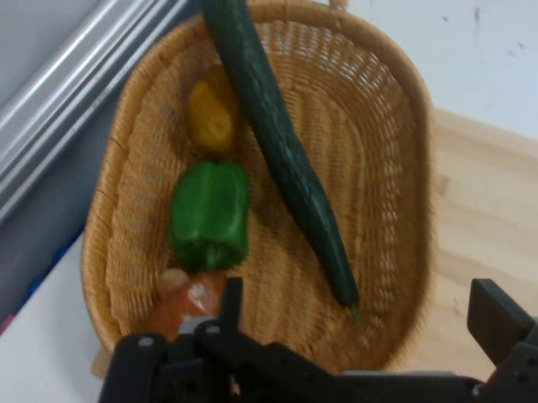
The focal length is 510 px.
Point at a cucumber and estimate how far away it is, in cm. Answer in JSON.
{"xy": [286, 160], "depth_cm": 41.8}
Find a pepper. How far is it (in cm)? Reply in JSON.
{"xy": [209, 217], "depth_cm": 39.4}
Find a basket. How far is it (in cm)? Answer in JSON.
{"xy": [417, 126], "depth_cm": 42.9}
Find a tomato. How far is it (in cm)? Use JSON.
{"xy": [188, 303], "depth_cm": 37.2}
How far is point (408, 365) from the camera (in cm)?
41.9
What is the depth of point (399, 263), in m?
0.41
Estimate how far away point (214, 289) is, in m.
0.39
